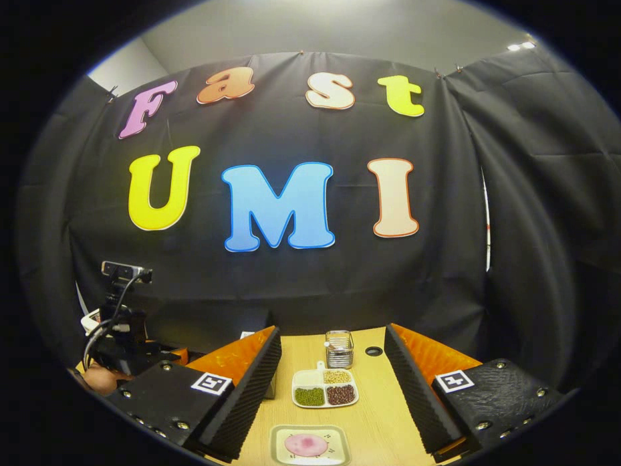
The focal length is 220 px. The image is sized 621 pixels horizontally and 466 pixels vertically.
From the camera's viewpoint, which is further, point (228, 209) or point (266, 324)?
point (228, 209)

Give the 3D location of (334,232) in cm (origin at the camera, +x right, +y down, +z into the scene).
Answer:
(7.2, -0.2, 64.1)

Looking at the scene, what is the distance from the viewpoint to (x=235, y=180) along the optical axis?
0.60 metres

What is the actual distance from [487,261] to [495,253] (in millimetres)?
64

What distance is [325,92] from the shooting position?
601mm

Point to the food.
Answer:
[306,444]

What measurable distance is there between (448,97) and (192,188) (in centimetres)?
108.7

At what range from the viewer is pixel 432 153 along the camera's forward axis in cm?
64.2

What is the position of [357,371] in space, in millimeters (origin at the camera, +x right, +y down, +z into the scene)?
(115, 418, 450)

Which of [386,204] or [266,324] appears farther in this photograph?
[386,204]

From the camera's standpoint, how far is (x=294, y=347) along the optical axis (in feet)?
1.92

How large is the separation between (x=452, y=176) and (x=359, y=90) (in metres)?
0.49

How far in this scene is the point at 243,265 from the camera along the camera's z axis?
62.8cm

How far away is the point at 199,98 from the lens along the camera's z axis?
0.56 meters

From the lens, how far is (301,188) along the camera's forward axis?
619 millimetres

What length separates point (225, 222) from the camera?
24.08 inches

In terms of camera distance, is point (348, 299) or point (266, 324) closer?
point (266, 324)

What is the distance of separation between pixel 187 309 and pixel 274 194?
1.501ft
